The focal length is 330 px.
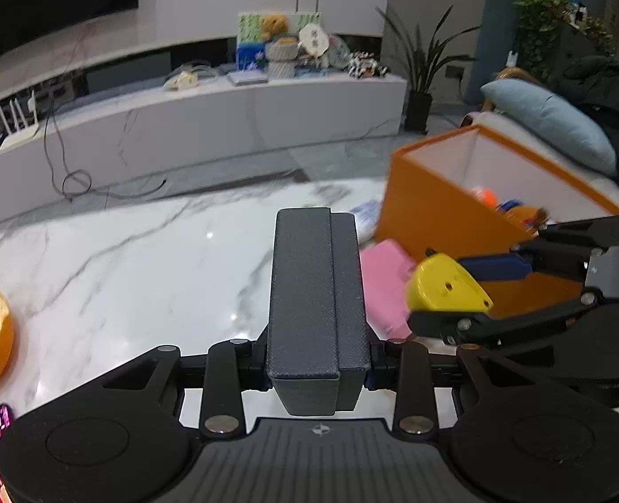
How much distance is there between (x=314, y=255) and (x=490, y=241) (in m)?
0.199

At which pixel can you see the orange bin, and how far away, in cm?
[434, 217], 28.6 cm

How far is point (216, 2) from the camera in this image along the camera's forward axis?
106.6 cm

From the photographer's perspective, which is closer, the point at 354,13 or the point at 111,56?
the point at 111,56

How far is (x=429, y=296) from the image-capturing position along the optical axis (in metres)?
0.178

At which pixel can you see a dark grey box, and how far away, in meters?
(317, 302), 0.104 meters

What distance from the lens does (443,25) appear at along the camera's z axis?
148.8 centimetres

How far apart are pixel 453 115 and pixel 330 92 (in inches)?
42.96

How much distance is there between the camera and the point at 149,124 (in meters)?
1.093

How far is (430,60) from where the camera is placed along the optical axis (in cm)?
139.5

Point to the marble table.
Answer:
[141, 254]

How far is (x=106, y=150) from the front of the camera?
3.526 ft

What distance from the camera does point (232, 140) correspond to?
4.232 feet

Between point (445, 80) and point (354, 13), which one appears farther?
point (445, 80)

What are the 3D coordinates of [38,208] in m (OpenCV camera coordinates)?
(-1.161, -0.178, 1.056)

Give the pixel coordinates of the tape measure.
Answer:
(445, 285)

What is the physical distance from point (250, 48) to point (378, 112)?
0.675 m

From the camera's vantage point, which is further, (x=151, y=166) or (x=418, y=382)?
(x=151, y=166)

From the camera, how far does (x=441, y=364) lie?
0.091 metres

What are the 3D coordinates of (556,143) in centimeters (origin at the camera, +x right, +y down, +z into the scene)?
(62.0, -27.1, 63.1)

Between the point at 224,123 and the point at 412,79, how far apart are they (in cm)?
102.2
